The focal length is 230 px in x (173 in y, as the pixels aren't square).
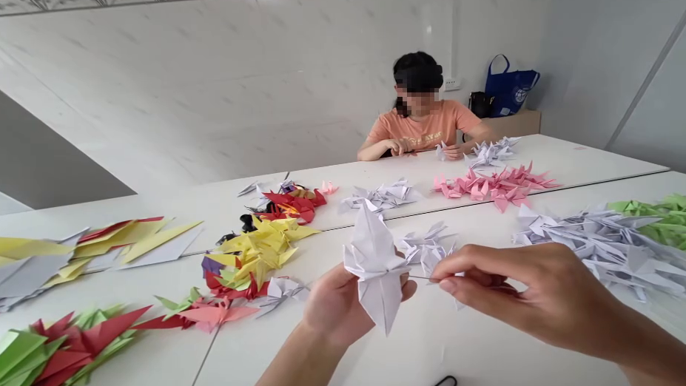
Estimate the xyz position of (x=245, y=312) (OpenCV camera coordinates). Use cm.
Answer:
(-16.9, 27.9, 42.6)

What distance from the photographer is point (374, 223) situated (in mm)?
178

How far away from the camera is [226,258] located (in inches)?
23.48

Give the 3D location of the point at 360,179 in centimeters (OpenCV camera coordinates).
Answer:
(7.4, -6.8, 95.2)

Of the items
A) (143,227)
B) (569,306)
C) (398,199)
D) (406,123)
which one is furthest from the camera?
(406,123)

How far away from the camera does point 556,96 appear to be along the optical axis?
62.46 inches

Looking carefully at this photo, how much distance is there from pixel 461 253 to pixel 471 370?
28.2 cm

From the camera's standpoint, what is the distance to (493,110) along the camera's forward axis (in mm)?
1753

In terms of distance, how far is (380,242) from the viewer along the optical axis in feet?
0.575

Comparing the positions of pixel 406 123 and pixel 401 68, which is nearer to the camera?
pixel 401 68

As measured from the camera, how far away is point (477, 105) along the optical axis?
5.946 feet

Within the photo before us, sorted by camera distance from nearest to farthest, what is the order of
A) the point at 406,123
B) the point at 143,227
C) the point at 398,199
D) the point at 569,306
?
the point at 569,306 < the point at 398,199 < the point at 143,227 < the point at 406,123

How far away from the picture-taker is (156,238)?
833 millimetres

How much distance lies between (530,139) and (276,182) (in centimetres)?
106.9

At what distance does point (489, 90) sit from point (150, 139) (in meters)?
2.431

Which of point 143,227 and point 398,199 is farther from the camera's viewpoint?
point 143,227

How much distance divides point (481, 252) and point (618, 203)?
65.3 centimetres

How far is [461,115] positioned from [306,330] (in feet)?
4.133

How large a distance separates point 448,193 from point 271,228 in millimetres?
486

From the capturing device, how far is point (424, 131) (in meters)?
1.162

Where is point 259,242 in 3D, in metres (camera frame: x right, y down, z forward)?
(-0.188, 0.157, 0.591)

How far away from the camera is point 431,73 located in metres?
0.916

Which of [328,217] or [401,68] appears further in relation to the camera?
[401,68]
